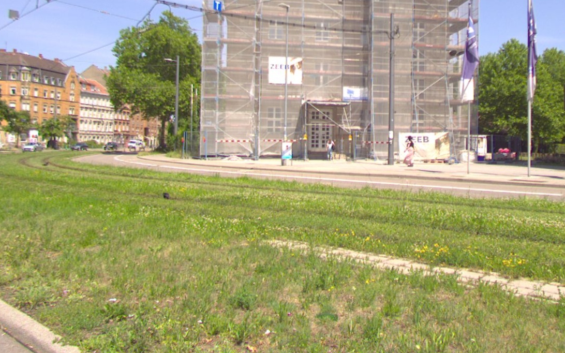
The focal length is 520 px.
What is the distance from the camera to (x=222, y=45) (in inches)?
1493

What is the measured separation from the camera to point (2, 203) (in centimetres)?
1177

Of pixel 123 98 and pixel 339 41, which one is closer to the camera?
pixel 339 41

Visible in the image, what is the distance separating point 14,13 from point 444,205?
1625cm

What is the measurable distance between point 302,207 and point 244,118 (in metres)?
28.6

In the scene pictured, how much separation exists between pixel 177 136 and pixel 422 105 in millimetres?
21514

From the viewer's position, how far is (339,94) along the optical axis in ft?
124

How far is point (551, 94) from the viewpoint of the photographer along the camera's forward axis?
195 feet

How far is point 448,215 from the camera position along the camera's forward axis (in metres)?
9.28

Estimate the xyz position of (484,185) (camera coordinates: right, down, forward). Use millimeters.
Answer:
(6986, 331, 17404)

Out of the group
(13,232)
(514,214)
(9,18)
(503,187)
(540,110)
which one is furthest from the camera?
(540,110)

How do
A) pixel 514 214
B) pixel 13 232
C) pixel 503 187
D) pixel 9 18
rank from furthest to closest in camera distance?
pixel 9 18
pixel 503 187
pixel 514 214
pixel 13 232

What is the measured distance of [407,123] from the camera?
38337 millimetres

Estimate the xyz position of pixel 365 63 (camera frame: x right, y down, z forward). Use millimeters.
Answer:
(6507, -8542, 39467)

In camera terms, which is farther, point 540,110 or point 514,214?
point 540,110

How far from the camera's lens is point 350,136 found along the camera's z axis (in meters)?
39.7

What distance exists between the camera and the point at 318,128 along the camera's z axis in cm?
3982

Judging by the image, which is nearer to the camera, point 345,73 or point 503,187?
point 503,187

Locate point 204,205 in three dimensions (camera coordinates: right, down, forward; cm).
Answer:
(-169, 59, 1166)

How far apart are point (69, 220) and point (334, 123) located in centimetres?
3140

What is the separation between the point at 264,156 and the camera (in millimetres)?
37758

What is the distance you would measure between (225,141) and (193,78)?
30236 mm

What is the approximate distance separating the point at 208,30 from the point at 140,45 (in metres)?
33.7
